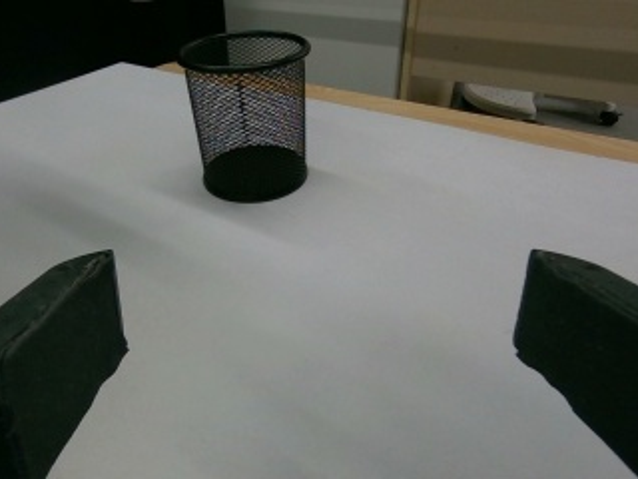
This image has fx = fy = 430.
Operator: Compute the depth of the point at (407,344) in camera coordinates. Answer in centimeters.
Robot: 21.3
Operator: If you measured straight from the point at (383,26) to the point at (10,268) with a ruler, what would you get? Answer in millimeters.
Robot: 1406
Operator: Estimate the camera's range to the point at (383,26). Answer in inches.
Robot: 55.4
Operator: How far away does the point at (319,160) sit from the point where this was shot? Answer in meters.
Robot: 0.365
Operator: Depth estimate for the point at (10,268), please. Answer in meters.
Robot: 0.255
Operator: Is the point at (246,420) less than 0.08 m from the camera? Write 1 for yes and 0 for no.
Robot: 0
